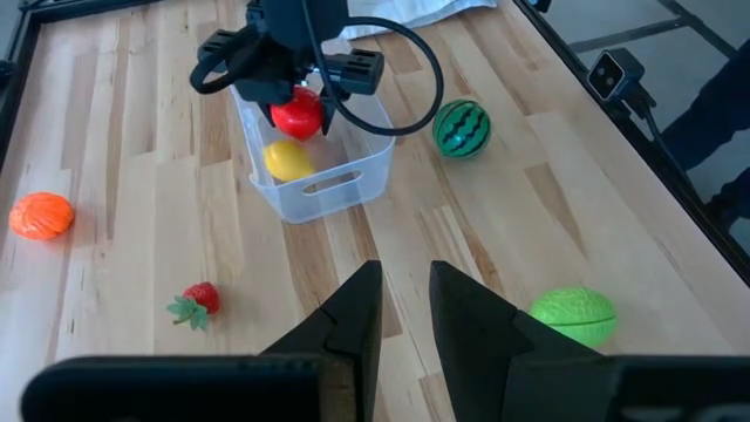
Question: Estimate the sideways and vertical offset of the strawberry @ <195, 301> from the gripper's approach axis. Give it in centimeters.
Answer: Left 17.2 centimeters, down 13.0 centimeters

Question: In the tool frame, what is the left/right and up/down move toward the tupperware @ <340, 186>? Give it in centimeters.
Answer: Left 4.7 centimeters, down 4.4 centimeters

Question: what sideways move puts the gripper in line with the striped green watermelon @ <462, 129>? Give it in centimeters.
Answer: Right 7.7 centimeters

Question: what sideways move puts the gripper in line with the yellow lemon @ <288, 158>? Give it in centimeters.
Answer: Left 10.1 centimeters

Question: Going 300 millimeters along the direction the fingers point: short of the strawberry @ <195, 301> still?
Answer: Nope

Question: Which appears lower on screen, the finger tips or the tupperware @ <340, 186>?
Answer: The finger tips

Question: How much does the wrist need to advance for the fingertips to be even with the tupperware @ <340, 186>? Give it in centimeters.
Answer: 25.5 centimeters

